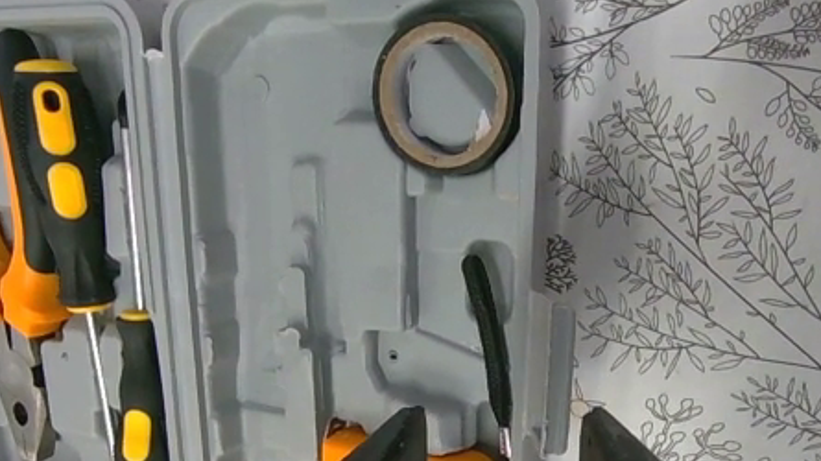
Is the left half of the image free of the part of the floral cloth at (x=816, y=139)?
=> Yes.
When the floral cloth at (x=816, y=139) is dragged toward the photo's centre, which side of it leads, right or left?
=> Left.
